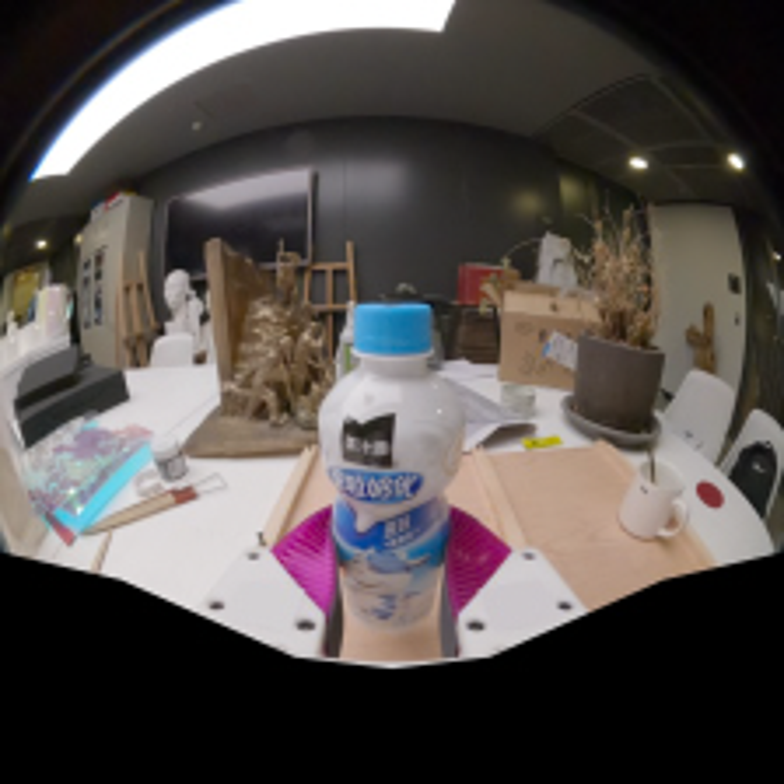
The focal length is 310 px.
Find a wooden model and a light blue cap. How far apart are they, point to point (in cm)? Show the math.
Wooden model: at (253, 369), depth ≈ 54.4 cm
Light blue cap: at (393, 330), depth ≈ 9.2 cm
Gap in the image plane ≈ 27.0 cm
Depth gap = 54.4 - 9.2 = 45.2 cm
Distance = √(gap in the image plane² + depth gap²) = √(27.0² + 45.2²) = 52.7 cm
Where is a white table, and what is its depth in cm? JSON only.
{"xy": [211, 561], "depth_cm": 25.6}
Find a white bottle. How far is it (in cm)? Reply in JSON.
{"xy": [390, 474], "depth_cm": 9.3}
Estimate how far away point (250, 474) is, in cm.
43.4
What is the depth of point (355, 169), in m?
2.09
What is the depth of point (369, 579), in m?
0.11
